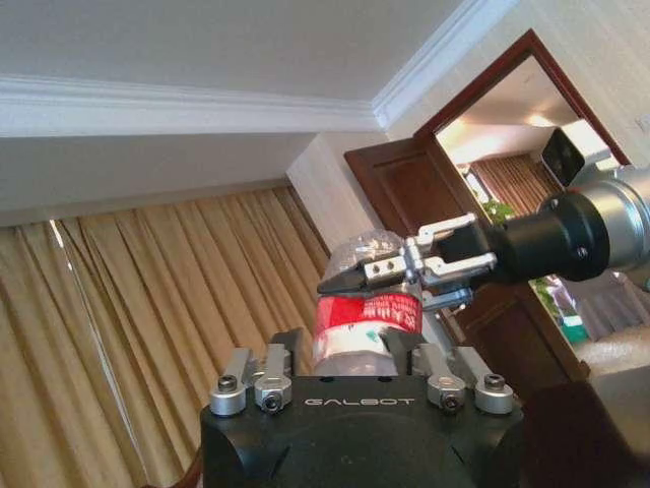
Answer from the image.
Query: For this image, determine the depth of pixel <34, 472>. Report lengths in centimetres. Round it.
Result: The camera is 163 centimetres from pixel <34, 472>.
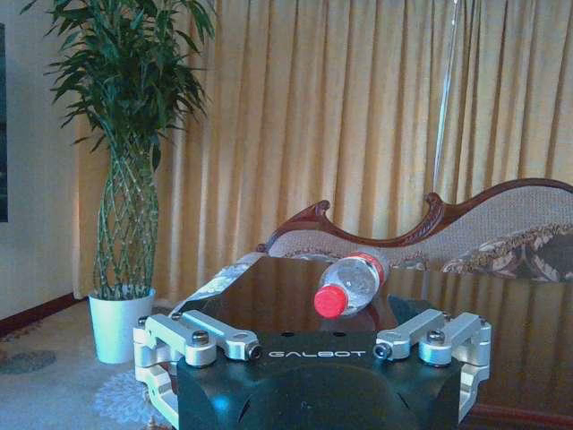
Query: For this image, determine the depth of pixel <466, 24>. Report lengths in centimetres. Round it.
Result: The camera is 221 centimetres from pixel <466, 24>.
